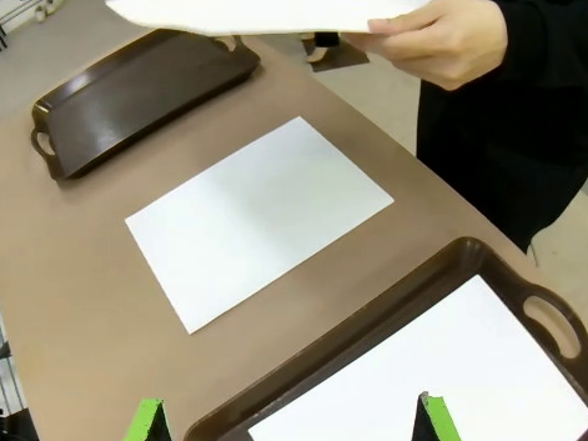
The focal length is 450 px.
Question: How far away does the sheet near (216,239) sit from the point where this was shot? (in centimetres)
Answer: Around 55.8 cm.

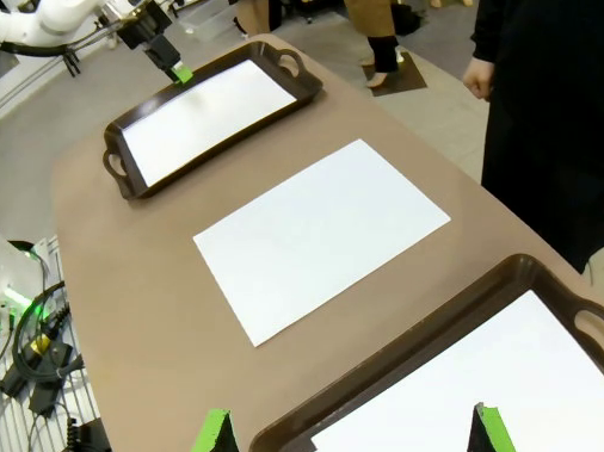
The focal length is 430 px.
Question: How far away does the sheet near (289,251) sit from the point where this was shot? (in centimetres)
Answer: Around 55.8 cm.

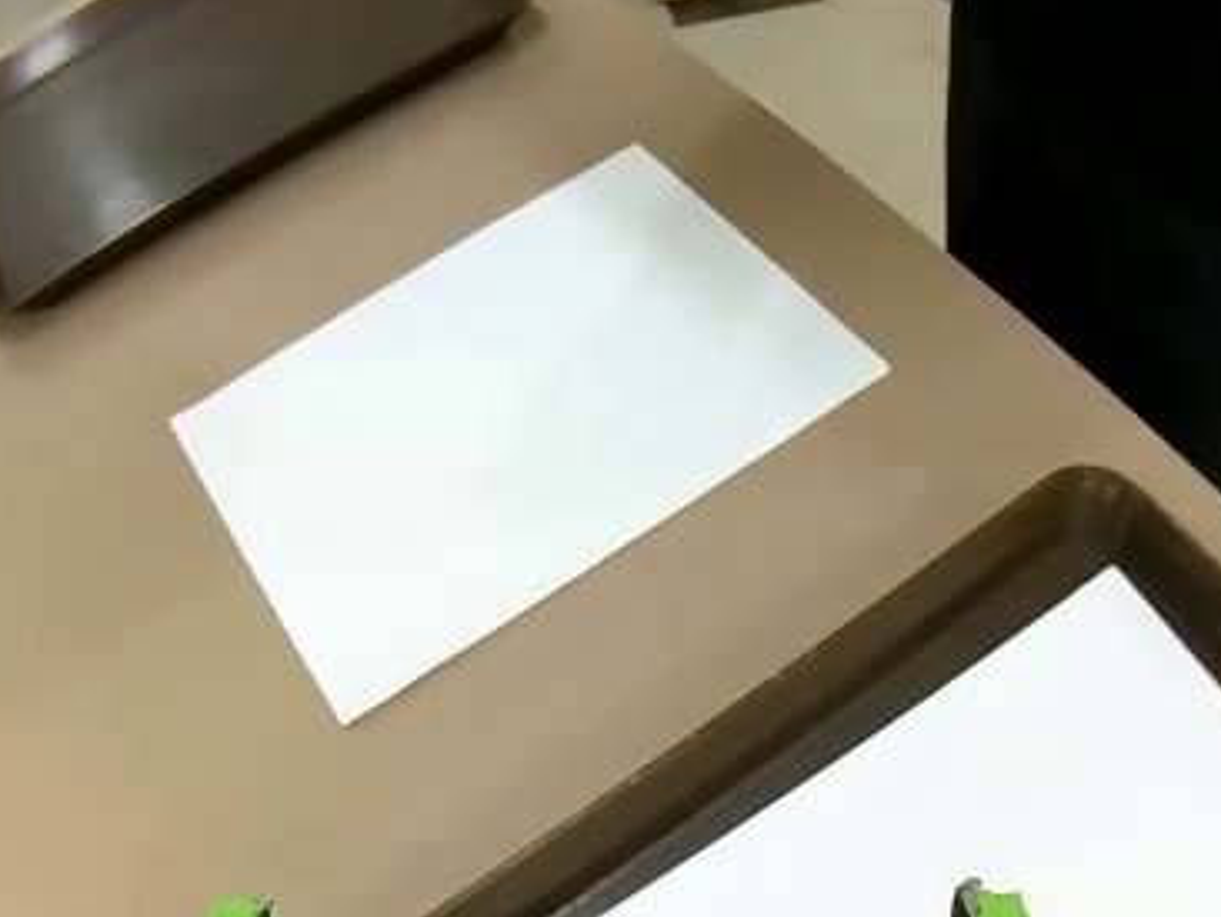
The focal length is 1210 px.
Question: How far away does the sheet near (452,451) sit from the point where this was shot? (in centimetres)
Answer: Around 55.9 cm.

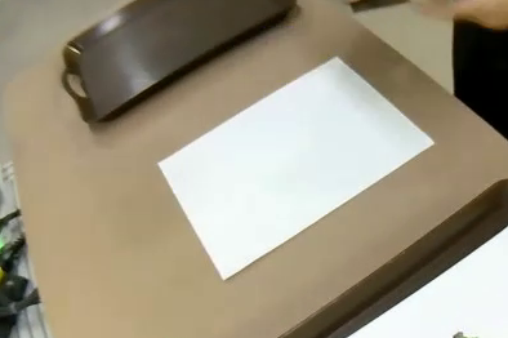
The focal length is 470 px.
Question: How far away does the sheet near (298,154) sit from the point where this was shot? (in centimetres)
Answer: Around 57.2 cm.

